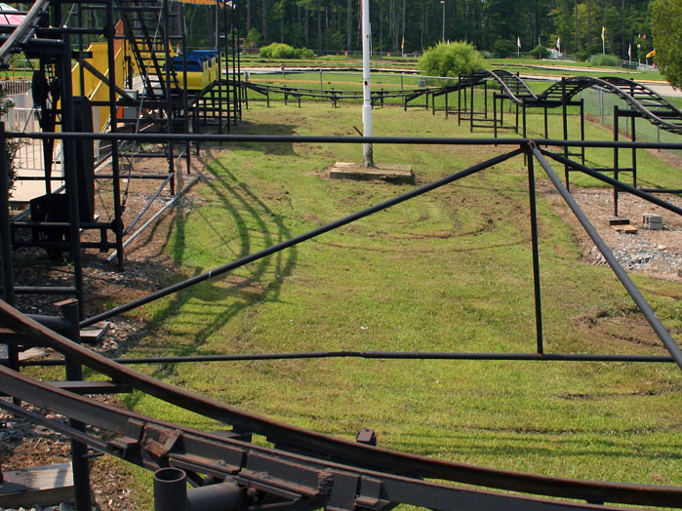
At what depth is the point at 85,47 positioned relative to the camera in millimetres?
25044

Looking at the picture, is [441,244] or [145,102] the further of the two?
[145,102]

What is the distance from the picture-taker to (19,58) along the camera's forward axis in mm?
40699

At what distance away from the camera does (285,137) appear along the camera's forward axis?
194 inches

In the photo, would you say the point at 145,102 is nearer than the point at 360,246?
No

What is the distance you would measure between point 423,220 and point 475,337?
6.33m

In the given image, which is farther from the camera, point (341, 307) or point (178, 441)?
point (341, 307)

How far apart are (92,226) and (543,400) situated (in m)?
5.59

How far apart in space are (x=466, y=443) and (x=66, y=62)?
6.14m

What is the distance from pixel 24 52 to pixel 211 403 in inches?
318

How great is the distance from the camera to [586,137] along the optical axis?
28221mm

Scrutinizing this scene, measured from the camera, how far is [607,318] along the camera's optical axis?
10240 millimetres

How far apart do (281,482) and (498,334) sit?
7.46 meters

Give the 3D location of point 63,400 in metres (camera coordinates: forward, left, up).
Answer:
(2.35, 0.74, -0.39)

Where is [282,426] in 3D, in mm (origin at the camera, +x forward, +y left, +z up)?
(2397, 159, -463)

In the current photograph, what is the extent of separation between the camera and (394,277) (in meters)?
11.6

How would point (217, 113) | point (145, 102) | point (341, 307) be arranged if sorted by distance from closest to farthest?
point (341, 307) < point (145, 102) < point (217, 113)

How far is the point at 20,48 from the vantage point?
907cm

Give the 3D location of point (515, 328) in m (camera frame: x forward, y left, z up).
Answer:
(9.60, -1.90, -0.79)

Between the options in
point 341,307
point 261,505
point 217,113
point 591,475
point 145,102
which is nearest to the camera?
point 261,505

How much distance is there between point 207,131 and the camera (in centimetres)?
2447

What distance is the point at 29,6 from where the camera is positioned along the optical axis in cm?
1170

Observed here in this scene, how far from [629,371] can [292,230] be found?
6763 millimetres
